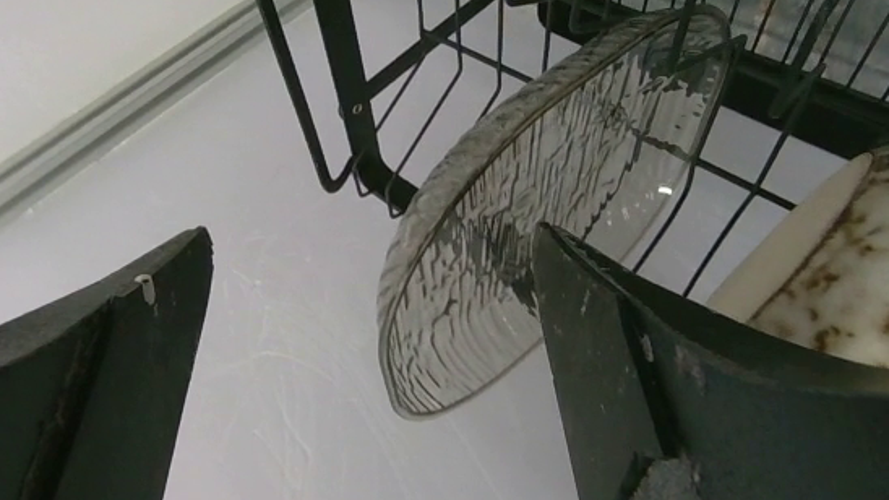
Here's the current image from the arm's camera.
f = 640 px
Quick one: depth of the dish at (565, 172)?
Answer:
213 millimetres from the camera.
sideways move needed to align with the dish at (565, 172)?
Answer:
64 millimetres right, roughly.
